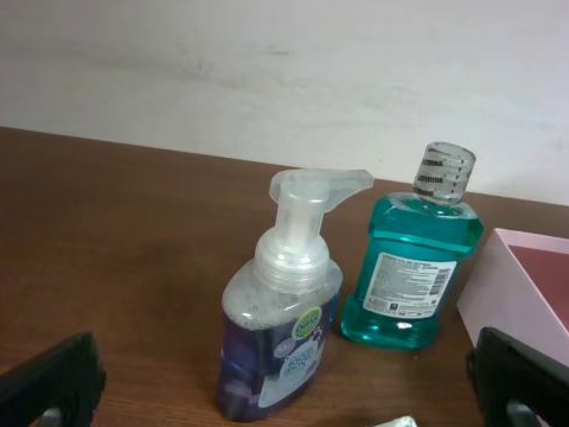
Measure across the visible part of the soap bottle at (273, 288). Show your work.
True size ~ 6.5 cm
Edges: (234, 277), (336, 306)
Size in pixels = sqrt((336 - 234)**2 + (306 - 277)**2) = 106 px
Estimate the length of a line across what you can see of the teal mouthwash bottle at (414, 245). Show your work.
True size ~ 6.8 cm
Edges: (369, 232), (461, 259)
Size in pixels = sqrt((461 - 369)**2 + (259 - 232)**2) = 96 px
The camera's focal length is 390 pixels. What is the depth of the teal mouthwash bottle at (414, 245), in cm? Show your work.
Depth = focal length * true size / size in pixels = 390 * 6.8 / 96 = 27.6 cm
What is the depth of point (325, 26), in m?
0.518
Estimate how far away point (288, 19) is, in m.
0.516
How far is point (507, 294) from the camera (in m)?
0.302
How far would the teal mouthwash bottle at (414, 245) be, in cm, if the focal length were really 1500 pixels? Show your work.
Depth = focal length * true size / size in pixels = 1500 * 6.8 / 96 = 106.2 cm
